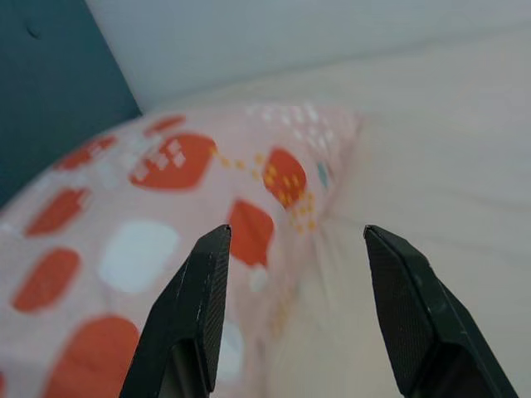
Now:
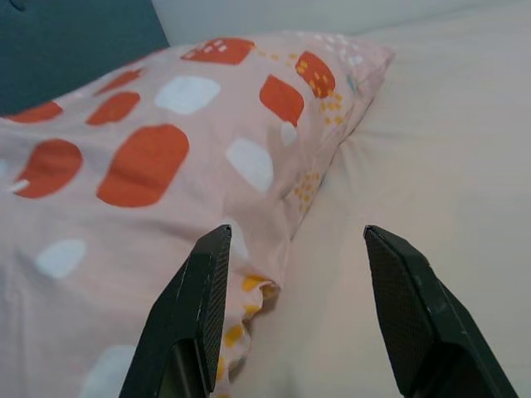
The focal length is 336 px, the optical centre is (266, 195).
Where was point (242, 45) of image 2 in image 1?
[201, 149]
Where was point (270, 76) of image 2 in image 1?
[234, 201]
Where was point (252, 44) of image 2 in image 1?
[213, 145]
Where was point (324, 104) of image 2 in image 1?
[296, 211]
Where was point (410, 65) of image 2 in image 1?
[380, 119]
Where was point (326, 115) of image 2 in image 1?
[298, 223]
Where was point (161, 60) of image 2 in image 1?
[107, 176]
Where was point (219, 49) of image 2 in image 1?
[175, 161]
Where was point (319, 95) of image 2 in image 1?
[290, 203]
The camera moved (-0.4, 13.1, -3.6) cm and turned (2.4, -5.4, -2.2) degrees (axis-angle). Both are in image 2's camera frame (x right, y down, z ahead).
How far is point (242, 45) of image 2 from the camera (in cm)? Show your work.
In image 1: (201, 149)
Lens distortion: small
Without the rotation = (201, 149) rotated by (-2.4, 5.4, 2.2) degrees = (235, 162)
Parallax in y = 162 - 45 = 117 px
Pixels from centre = 162 - 195 = -33 px
Depth = (focal length * move down - pixels from centre * move ahead) / parallax = (336 * 13.1 - (-33) * (-3.6)) / 117 = (4401.6 - 118.8) / 117 = 4282.8 / 117 = 36.6 cm
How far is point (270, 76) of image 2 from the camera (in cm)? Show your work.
In image 1: (234, 201)
Lens distortion: small
Without the rotation = (234, 201) rotated by (-2.4, 5.4, 2.2) degrees = (265, 214)
Parallax in y = 214 - 76 = 138 px
Pixels from centre = 214 - 195 = 19 px
Depth = (focal length * move down - pixels from centre * move ahead) / parallax = (336 * 13.1 - 19 * (-3.6)) / 138 = (4401.6 - (-68.4)) / 138 = 4470 / 138 = 32.4 cm
